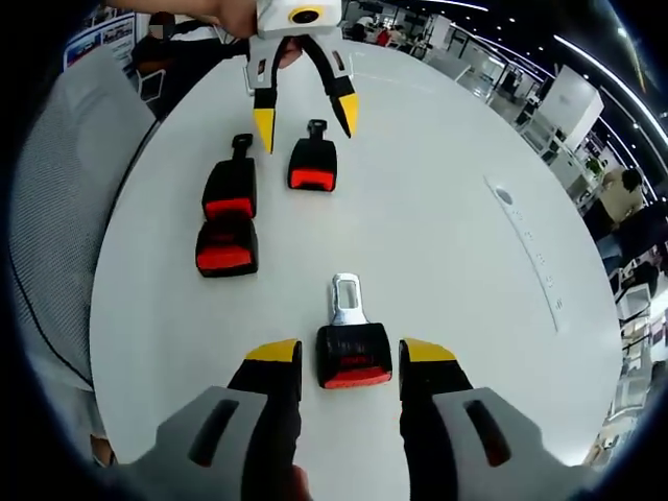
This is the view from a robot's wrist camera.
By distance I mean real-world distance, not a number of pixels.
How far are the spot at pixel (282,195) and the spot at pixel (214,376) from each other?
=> ~17.9 cm
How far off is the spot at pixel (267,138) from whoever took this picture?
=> ~19.0 cm
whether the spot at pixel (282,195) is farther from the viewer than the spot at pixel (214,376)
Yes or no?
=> yes
